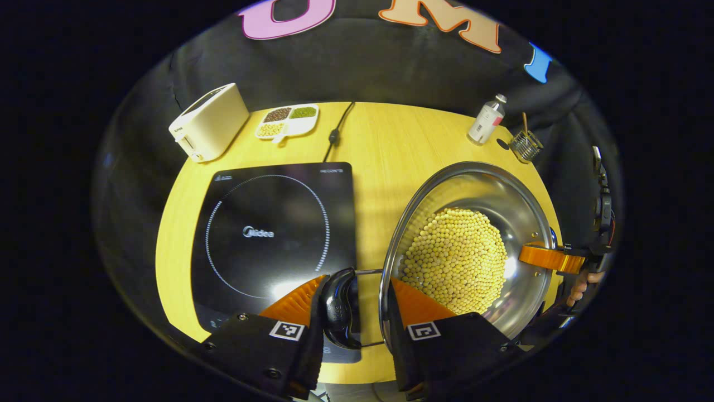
Tell me how far into the scene the spot at pixel (474, 183) sits, measured from the camera.
a: 16.9 centimeters
b: 27.4 centimeters
Answer: a: 16.9 centimeters
Work out how far the spot at pixel (231, 134) is from the spot at pixel (406, 268).
a: 31.7 centimeters
b: 49.7 centimeters
c: 20.2 centimeters
d: 78.0 centimeters
Answer: b: 49.7 centimeters
I want to know how far the spot at pixel (231, 134) is from the camera.
a: 34.3 centimeters
b: 67.4 centimeters
Answer: a: 34.3 centimeters
Straight-line distance, the spot at pixel (474, 183) to the spot at pixel (285, 190)?
a: 15.9 centimeters
b: 24.4 centimeters
Answer: b: 24.4 centimeters
Distance from the spot at pixel (492, 280) to the spot at pixel (270, 176)?
a: 18.0 centimeters
b: 36.6 centimeters
Answer: b: 36.6 centimeters
